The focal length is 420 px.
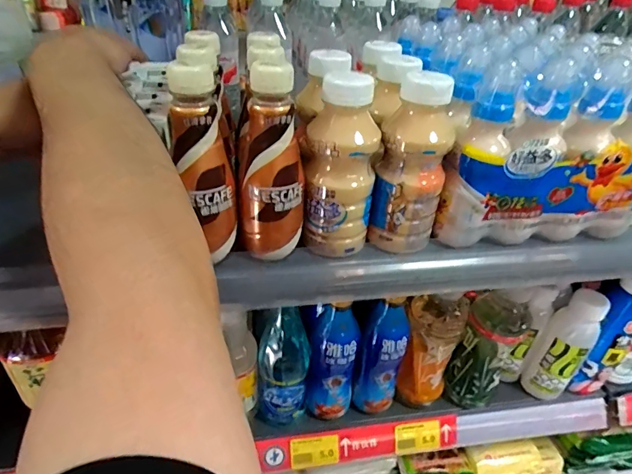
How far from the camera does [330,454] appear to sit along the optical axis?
555mm

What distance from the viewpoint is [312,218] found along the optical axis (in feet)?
1.218

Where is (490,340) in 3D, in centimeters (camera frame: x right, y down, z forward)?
(21.7, 13.0, 53.8)

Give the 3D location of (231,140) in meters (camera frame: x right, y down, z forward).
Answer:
(-0.078, -0.088, 0.377)

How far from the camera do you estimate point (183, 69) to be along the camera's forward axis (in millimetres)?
277

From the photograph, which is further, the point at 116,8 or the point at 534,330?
the point at 116,8

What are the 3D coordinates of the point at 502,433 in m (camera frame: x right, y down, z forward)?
(0.264, 0.280, 0.611)

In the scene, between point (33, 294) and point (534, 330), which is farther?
point (534, 330)

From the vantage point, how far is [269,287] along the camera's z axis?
369 mm

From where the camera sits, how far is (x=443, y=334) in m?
0.519

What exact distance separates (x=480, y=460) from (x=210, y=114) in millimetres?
661

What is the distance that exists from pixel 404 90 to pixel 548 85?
0.120 meters

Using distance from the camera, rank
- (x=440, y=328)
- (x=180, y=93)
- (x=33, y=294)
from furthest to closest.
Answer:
(x=440, y=328) → (x=33, y=294) → (x=180, y=93)

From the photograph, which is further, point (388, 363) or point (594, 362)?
point (594, 362)

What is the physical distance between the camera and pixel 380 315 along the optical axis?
0.509 m

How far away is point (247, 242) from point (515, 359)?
18.11 inches

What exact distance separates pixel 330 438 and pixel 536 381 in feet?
0.999

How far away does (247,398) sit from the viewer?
1.746ft

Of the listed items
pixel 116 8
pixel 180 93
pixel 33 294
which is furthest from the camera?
pixel 116 8

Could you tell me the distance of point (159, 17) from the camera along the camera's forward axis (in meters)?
0.590

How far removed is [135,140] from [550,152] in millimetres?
329

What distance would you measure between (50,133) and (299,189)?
0.594 ft

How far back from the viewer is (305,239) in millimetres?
386
